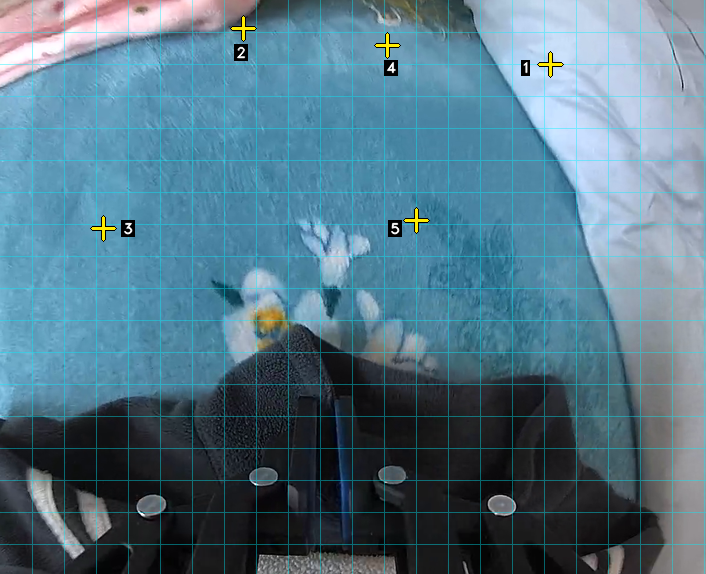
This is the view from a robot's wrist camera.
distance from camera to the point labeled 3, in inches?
Around 5.3 inches.
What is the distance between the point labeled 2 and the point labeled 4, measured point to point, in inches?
Around 4.1 inches.
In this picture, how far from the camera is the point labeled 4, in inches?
Around 8.7 inches.
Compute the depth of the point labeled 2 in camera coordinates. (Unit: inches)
Around 7.7 inches.
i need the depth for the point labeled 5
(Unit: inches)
Around 6.9 inches.
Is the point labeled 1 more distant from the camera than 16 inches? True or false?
False.
